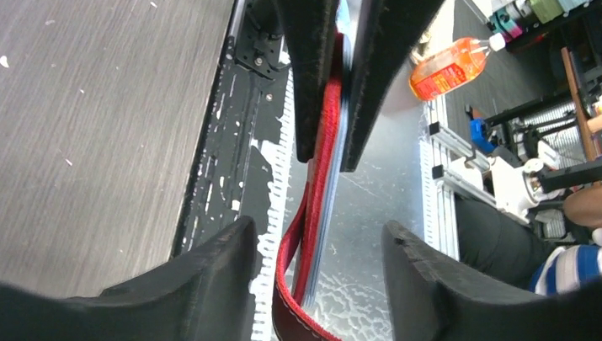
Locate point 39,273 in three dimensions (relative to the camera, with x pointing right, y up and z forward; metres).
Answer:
(-0.224, -0.089, 0.321)

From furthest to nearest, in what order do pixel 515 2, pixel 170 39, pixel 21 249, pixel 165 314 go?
pixel 515 2 > pixel 170 39 > pixel 21 249 > pixel 165 314

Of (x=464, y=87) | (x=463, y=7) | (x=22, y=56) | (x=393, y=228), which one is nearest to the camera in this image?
(x=393, y=228)

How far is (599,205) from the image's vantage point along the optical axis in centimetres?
75.0

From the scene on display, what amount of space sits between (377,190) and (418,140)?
0.219 m

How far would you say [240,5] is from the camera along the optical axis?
0.565 metres

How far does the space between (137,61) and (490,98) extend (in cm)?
403.6

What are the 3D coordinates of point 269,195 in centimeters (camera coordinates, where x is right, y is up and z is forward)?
(-4.2, -3.4, 49.5)

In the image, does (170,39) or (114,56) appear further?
(170,39)

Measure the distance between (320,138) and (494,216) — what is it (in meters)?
0.898

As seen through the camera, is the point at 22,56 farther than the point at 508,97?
No

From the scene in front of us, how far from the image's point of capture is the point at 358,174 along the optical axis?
626 mm

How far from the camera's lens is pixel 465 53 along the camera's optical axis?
0.737m

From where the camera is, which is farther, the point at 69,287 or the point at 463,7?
the point at 463,7

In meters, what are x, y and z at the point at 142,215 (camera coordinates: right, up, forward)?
(-0.165, -0.047, 0.389)

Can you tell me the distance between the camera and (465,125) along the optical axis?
3127mm

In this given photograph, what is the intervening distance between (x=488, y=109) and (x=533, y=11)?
1.481 metres

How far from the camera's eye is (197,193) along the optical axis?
17.08 inches

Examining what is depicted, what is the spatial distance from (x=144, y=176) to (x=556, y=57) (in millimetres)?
6597

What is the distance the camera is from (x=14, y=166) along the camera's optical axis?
13.16 inches

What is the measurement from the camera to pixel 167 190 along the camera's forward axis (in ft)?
1.357

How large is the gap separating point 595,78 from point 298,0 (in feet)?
11.803

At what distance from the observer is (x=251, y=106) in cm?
52.3
